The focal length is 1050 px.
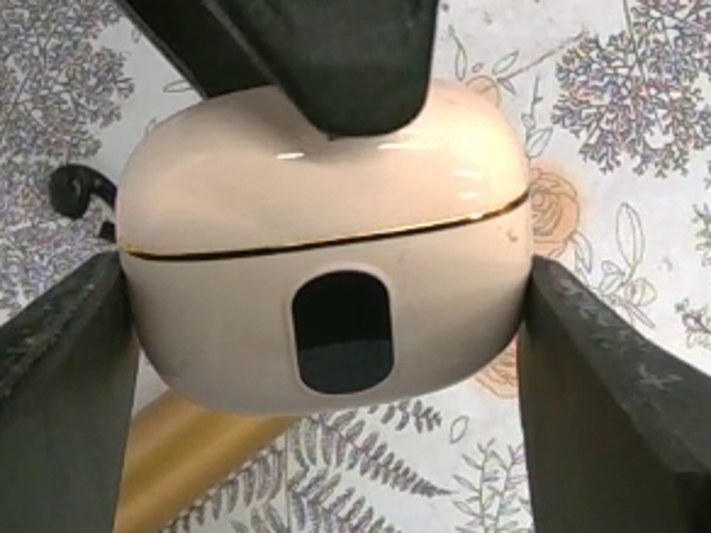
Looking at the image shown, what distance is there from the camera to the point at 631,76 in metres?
0.346

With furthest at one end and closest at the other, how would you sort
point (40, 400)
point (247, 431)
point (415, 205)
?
point (247, 431) → point (415, 205) → point (40, 400)

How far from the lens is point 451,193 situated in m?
0.125

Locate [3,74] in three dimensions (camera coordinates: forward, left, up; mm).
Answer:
(349, 120, 66)

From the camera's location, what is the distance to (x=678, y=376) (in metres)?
0.102

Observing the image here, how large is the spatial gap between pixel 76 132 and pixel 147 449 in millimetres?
108

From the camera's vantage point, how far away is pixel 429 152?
12.4 centimetres

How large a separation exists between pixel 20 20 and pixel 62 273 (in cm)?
8.8

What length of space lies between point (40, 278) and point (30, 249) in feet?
0.034

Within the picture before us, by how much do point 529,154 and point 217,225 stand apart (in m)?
0.236

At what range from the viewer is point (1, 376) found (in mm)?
99

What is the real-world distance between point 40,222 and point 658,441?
0.295 m

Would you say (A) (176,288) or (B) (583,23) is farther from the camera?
(B) (583,23)

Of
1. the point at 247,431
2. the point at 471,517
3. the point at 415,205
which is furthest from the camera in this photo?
the point at 471,517

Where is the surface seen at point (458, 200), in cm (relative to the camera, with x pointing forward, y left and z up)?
(12.6, -1.2, 0.8)

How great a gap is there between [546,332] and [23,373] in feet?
0.197

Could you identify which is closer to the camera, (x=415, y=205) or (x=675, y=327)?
(x=415, y=205)

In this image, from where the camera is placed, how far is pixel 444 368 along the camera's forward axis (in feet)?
0.452

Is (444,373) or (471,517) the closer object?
(444,373)

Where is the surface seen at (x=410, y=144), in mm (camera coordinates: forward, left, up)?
(124, -6, 15)

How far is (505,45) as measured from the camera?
347 millimetres

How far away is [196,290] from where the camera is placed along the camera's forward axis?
0.128 meters

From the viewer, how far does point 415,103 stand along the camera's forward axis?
113 millimetres
